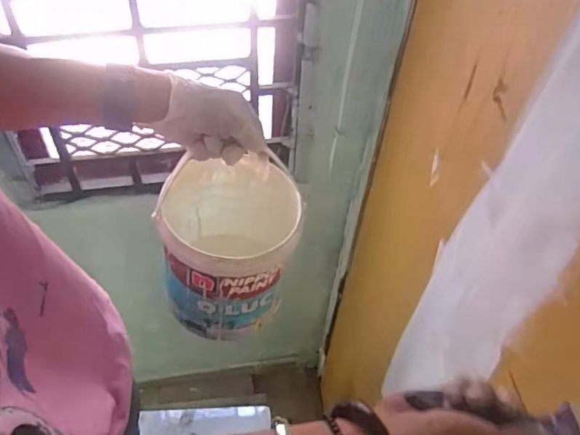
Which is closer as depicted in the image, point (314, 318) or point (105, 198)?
point (105, 198)

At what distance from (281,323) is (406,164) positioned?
0.724m

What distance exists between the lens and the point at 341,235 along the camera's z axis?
1442 mm

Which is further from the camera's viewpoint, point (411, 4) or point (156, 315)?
point (156, 315)

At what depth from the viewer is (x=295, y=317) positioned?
64.75 inches

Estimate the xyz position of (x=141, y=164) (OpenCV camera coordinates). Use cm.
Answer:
(-33.4, -11.9, 114.6)

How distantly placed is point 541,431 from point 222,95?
1.235 feet

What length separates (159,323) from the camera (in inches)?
67.40

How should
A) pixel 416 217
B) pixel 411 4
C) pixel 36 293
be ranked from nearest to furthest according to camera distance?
1. pixel 36 293
2. pixel 411 4
3. pixel 416 217

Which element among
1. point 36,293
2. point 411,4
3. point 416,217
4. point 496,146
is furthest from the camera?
point 416,217

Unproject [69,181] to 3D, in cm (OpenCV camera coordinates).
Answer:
(-49.6, -8.1, 113.6)

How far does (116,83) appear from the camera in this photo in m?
0.443

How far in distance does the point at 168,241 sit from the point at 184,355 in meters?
1.307

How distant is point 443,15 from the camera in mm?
859

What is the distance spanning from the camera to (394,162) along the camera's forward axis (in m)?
1.219

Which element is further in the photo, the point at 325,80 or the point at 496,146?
the point at 325,80

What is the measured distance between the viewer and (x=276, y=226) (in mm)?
788

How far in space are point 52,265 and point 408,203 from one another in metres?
1.042

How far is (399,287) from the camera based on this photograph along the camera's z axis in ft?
4.697

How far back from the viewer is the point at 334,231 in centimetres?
143.7

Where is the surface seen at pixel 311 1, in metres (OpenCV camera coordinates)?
(0.038, -0.381, 0.917)

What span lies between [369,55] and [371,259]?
0.612 meters

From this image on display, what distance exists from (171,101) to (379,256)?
1041 mm
